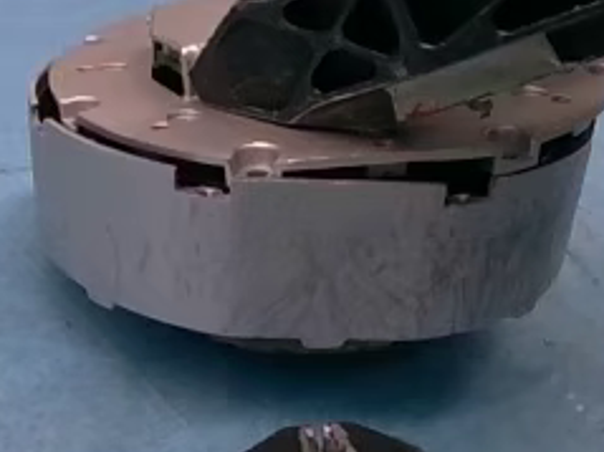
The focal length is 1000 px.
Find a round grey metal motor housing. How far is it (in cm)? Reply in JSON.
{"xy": [218, 223], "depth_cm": 13.3}
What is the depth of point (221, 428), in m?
0.146
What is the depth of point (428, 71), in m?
0.115
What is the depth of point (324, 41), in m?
0.123
